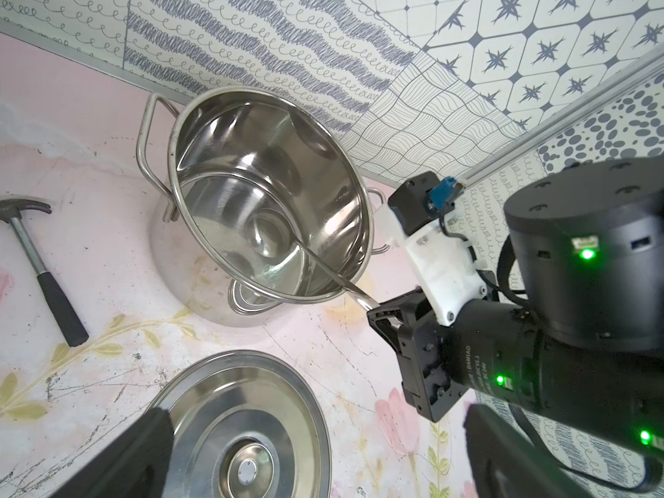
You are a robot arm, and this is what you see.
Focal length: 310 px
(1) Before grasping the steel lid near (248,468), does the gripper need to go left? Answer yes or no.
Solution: Yes.
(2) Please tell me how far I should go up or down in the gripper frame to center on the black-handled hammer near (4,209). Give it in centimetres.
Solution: Shift 2.5 centimetres down.
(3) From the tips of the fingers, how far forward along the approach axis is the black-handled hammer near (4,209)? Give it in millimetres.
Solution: 249 millimetres ahead.
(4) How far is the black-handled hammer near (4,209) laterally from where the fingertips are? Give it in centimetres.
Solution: About 33.4 centimetres to the left.
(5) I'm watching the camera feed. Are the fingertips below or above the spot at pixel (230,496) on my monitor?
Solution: In the photo, the fingertips are above the spot at pixel (230,496).
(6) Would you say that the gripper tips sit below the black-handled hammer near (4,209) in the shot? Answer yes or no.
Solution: Yes.
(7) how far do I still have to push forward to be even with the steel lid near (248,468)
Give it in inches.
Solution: The steel lid near (248,468) is 6.1 inches ahead.
